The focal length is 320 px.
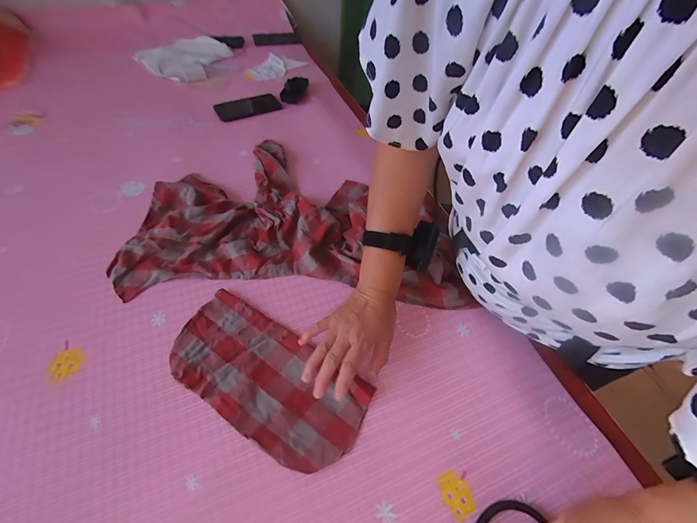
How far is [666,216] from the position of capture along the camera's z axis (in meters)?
0.172

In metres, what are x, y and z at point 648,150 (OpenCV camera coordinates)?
(0.149, -0.055, 0.161)

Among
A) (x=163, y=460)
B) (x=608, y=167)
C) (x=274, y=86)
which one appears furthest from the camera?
(x=274, y=86)

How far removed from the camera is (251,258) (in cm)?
54.4

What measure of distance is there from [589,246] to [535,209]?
1.63 inches

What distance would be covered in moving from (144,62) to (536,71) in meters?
1.299

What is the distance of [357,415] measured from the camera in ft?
1.391

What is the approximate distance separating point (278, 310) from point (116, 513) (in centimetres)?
28.6

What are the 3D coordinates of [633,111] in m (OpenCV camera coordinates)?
(0.138, -0.072, 0.157)

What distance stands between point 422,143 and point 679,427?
1.056 ft

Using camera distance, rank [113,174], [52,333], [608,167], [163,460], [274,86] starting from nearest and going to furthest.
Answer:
[608,167]
[163,460]
[52,333]
[113,174]
[274,86]

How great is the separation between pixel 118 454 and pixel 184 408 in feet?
0.258

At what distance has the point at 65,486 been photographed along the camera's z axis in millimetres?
358

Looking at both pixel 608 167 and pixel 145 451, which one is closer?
pixel 608 167

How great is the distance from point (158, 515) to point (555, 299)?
0.451m

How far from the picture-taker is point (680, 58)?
13.6 cm

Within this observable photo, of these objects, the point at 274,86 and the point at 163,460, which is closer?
the point at 163,460

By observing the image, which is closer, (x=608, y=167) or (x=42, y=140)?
(x=608, y=167)

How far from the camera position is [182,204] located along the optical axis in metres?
0.613

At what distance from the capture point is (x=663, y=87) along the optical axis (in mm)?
144

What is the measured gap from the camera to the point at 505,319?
1.462 feet

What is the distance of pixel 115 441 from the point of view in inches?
15.19

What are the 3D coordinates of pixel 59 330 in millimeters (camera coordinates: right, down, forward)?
(-407, 96, 456)
